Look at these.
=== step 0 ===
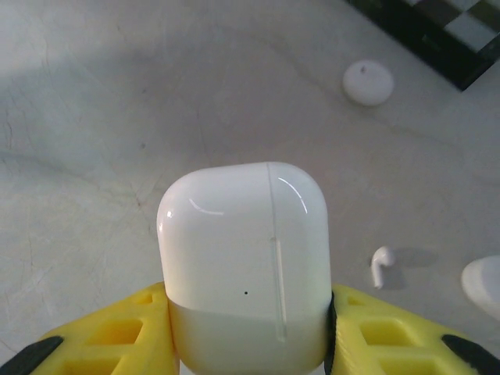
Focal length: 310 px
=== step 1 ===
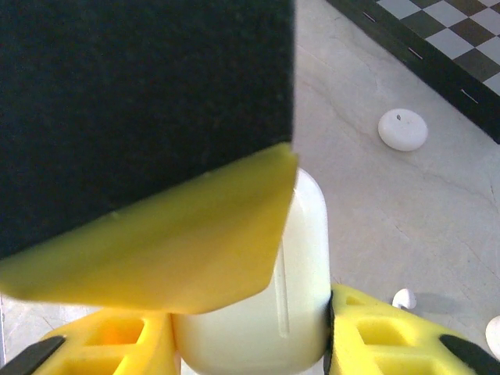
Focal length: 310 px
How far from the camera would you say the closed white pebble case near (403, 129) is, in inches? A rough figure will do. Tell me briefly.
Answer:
Somewhere near 12 in.
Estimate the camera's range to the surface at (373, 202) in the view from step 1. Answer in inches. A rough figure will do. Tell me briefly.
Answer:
Estimated at 12 in.
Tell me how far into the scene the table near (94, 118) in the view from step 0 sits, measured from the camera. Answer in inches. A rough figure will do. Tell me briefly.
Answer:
The depth is 11 in.
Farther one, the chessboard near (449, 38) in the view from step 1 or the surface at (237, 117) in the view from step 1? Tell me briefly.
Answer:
The chessboard near (449, 38) in the view from step 1.
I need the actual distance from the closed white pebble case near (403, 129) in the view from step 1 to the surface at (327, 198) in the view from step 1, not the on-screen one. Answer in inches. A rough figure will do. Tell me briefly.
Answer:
approx 4 in
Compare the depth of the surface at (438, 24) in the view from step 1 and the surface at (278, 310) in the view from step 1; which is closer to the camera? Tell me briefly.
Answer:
The surface at (278, 310) in the view from step 1 is closest.
